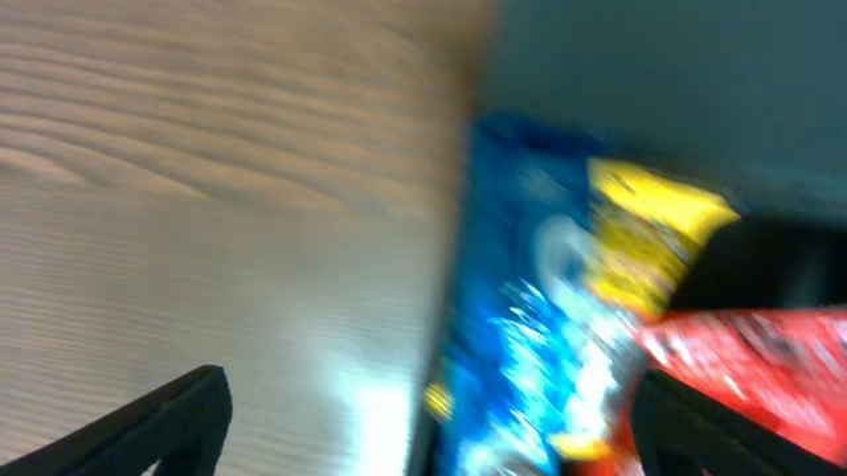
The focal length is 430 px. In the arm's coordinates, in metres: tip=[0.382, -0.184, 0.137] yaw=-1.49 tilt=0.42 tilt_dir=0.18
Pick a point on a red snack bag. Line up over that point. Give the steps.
Red snack bag: at (760, 357)
Going straight down, the gripper lands at: (436, 290)
Offset right in the image ≈ 0.136 m
Offset up in the image ≈ -0.018 m
Image right, in the arm's axes = (cos(yaw), sin(yaw)) = (cos(-1.49), sin(-1.49)) = (0.081, -0.997)
Image up, in the arm's axes = (-sin(yaw), cos(yaw)) = (0.997, 0.081)
Move = offset right · image right + offset up · image up = 0.136 · (0.081, -0.997) + (-0.018) · (0.997, 0.081) = (-0.007, -0.137) m
Goal = tip + move = (0.382, -0.184) + (-0.007, -0.137) = (0.375, -0.321) m
Length of the move = √((-0.007)² + (-0.137)²) = 0.137 m
Lined up before moving (within 0.02 m)? 0.137 ≥ 0.02, so no
